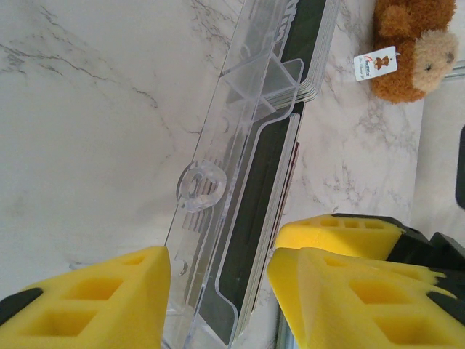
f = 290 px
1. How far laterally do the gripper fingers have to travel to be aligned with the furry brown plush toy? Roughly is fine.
229 millimetres right
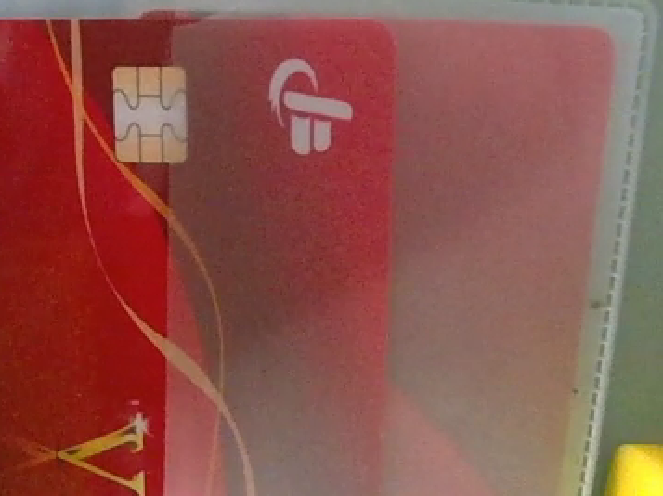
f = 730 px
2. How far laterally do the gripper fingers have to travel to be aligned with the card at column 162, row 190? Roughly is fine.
14 millimetres left
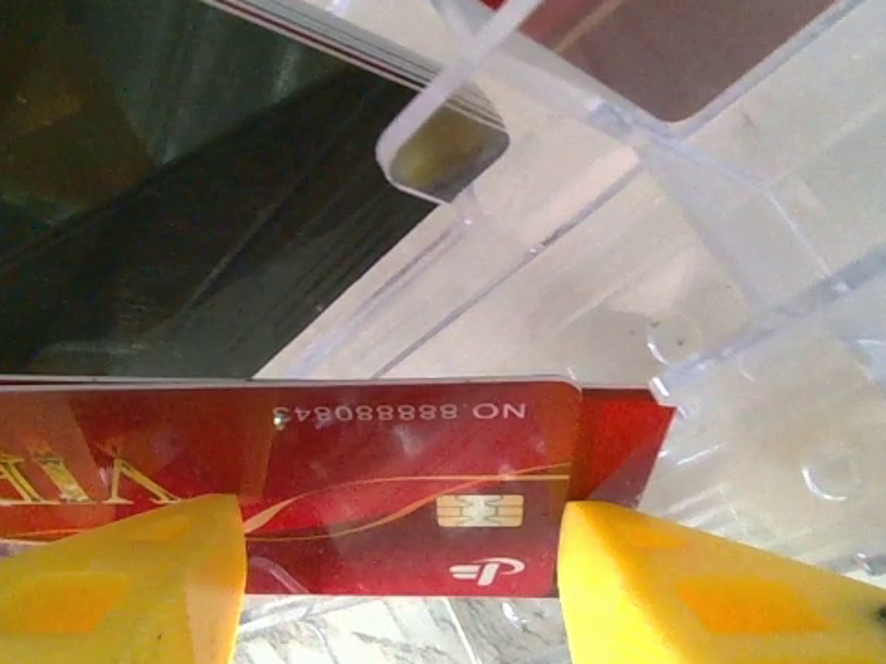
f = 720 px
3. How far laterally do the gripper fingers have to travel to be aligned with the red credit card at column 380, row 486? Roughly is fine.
3 millimetres left
